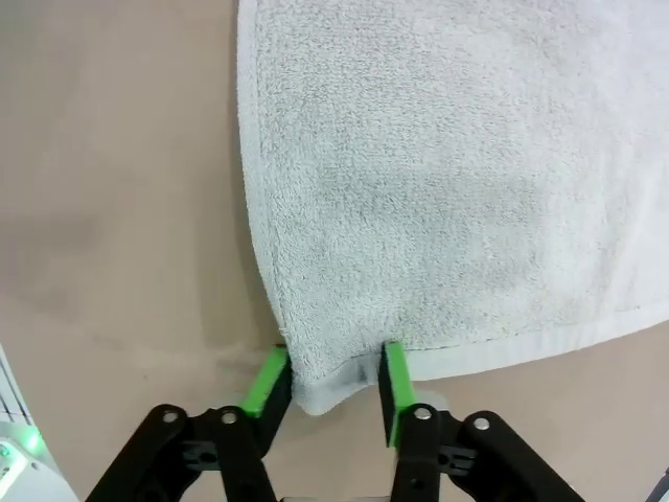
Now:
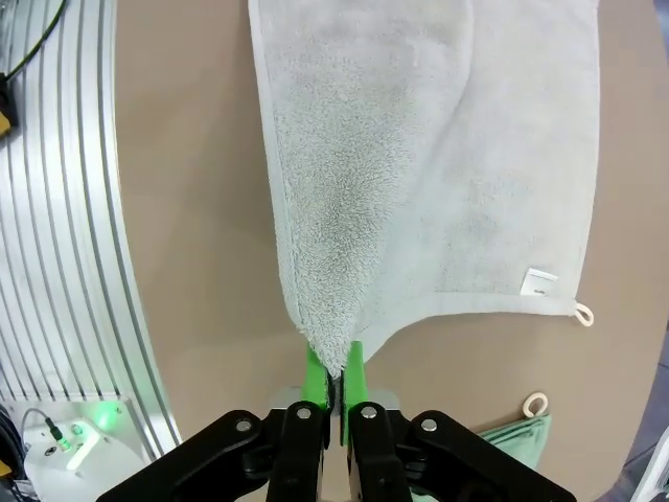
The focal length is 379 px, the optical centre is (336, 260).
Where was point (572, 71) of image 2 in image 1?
out of view
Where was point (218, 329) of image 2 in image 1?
[112, 417]
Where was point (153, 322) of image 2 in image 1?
[24, 390]
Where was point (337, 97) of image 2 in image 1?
out of view
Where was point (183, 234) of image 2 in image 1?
[42, 266]
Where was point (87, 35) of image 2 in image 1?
out of view
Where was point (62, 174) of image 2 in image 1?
out of view
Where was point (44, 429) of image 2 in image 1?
out of view
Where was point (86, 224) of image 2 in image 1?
out of view
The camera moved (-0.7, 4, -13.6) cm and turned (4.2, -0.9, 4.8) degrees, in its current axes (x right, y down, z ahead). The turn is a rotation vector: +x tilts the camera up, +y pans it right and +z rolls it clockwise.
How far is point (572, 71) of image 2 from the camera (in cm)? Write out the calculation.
In image 1: out of view, so can't triangulate
Estimated depth ≈ 27.3 cm
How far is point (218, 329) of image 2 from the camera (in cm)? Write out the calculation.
In image 1: (112, 417)
Lens distortion: too large to triangulate
Estimated depth ≈ 27.8 cm
